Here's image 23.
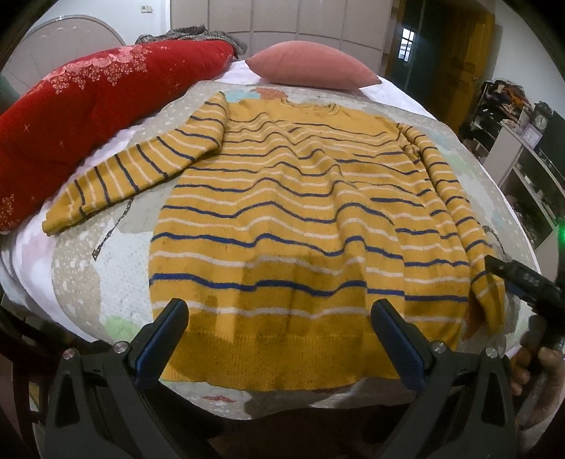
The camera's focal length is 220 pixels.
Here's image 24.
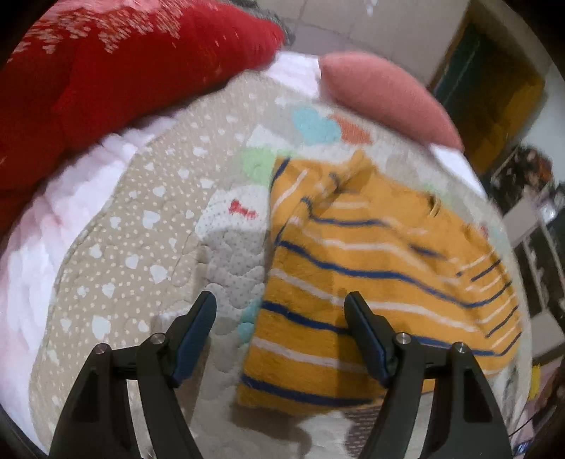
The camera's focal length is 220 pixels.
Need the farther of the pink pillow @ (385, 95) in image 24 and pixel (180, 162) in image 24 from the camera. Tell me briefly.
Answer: It's the pink pillow @ (385, 95) in image 24.
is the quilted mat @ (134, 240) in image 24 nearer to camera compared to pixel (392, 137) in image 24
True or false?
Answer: true
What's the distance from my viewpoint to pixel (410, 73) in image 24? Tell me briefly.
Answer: Close to 125.3cm.
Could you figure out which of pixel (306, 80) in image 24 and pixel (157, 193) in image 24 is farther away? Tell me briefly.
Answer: I think pixel (306, 80) in image 24.
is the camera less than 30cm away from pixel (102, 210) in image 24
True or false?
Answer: true
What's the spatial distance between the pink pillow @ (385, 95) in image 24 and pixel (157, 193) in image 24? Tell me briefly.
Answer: Best guess: 47.1cm.
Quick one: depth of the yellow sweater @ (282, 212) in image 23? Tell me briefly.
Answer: The camera is 20.1cm from the yellow sweater @ (282, 212) in image 23.
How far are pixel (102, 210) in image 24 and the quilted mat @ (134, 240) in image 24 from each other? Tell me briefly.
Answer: They're about 4.9cm apart.
